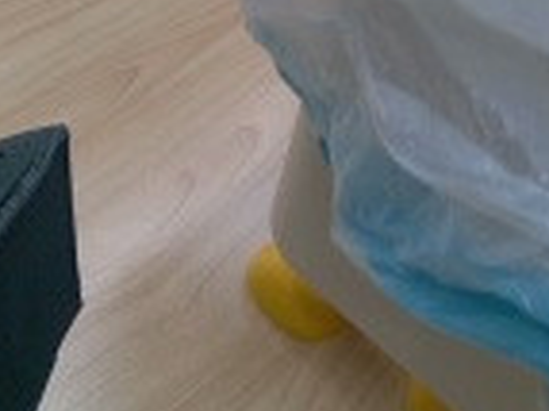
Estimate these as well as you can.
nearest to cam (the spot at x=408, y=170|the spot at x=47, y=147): The spot at x=47, y=147
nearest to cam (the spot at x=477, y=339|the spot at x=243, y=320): The spot at x=477, y=339
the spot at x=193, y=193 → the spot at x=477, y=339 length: 0.26 metres
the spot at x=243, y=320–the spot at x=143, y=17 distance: 0.18 metres
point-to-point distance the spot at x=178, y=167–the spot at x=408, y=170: 0.26 metres
